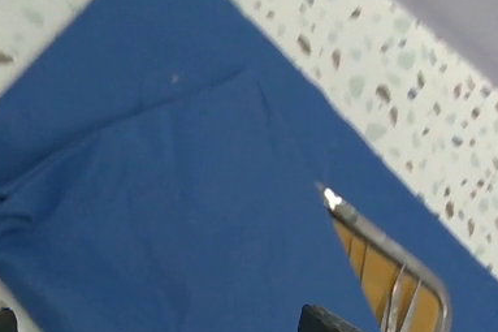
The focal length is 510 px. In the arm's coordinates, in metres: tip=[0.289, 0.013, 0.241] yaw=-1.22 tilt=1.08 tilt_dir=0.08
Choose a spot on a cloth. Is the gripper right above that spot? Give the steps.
Cloth: at (133, 185)
Where the gripper would land: (21, 315)
Gap right in the image ≈ 0.078 m
Gap up in the image ≈ 0.100 m
Image right, in the arm's axes = (cos(yaw), sin(yaw)) = (cos(-1.22), sin(-1.22)) = (0.344, -0.939)
Image up, in the arm's axes = (-sin(yaw), cos(yaw)) = (0.939, 0.344)
Move = gap right × image right + gap up × image up = 0.078 × (0.344, -0.939) + 0.100 × (0.939, 0.344) = (0.121, -0.039) m
Goal = tip + move = (0.289, 0.013) + (0.121, -0.039) = (0.410, -0.026) m
Distance to move = √(0.121² + (-0.039)²) = 0.127 m
Lined up (within 0.02 m)? 0.127 ≥ 0.02, so no
